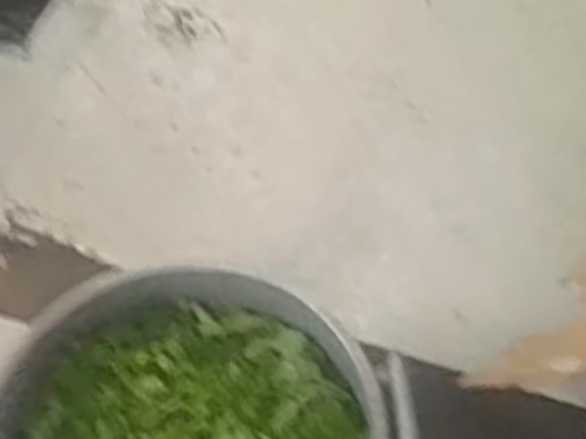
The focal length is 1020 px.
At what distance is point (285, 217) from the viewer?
2022mm

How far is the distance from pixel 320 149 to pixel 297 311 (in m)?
0.80

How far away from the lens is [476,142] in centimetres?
211.7

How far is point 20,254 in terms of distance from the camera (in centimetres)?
201.4

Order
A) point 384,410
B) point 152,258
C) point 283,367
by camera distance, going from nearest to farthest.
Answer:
point 384,410 < point 283,367 < point 152,258

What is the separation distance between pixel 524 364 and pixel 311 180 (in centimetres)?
72.8

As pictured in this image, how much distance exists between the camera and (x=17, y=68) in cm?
227.6

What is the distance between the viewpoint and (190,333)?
142.4 cm

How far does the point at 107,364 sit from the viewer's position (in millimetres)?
1371

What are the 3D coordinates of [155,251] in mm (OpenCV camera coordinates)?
(-268, 62, 2015)

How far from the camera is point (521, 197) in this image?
2.05 m

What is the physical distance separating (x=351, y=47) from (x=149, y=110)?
1.575 feet

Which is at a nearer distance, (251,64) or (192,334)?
(192,334)

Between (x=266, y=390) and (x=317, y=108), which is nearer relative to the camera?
(x=266, y=390)

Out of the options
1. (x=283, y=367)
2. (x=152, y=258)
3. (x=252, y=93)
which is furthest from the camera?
(x=252, y=93)

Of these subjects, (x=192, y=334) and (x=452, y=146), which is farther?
(x=452, y=146)

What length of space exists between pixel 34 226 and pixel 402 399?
3.484 ft

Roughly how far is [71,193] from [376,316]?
675 millimetres

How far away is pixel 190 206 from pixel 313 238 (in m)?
0.27

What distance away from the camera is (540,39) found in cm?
233.0

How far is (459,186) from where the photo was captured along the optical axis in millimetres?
2062

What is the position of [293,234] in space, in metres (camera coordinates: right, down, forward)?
(0.001, 0.029, 1.997)

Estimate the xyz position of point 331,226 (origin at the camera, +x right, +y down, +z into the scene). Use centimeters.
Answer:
(7.7, 1.4, 200.1)
